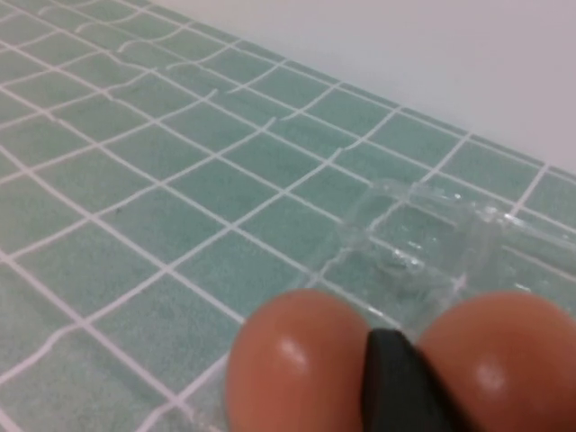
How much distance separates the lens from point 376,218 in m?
0.261

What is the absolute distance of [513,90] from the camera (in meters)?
0.309

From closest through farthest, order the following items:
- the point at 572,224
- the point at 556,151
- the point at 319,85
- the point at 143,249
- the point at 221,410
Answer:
the point at 221,410 → the point at 143,249 → the point at 572,224 → the point at 556,151 → the point at 319,85

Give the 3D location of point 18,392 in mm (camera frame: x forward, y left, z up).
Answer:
(173, 84, -52)

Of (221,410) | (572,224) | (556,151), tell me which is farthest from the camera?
(556,151)

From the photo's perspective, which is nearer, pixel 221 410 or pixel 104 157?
pixel 221 410

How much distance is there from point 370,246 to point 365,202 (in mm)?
32

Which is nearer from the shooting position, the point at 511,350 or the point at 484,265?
the point at 511,350

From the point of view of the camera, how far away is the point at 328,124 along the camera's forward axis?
0.326 meters

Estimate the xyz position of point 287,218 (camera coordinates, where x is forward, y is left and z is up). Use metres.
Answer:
(0.255, -0.001, 0.004)

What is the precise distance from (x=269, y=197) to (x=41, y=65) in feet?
0.624

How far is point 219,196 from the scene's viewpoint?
26.2 cm

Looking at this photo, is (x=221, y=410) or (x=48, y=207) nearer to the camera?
(x=221, y=410)

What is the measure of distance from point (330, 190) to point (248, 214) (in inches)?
1.85

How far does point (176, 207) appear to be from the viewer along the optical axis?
0.829ft

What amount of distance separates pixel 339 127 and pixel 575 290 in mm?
155

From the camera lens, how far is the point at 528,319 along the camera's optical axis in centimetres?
10.8

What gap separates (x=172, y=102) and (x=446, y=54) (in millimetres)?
165

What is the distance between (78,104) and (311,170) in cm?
14.2

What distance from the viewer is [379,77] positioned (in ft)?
1.174

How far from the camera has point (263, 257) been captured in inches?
9.14

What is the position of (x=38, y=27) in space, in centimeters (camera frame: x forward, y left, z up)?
(39.1, 17.6, 14.2)

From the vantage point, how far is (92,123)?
30.2cm
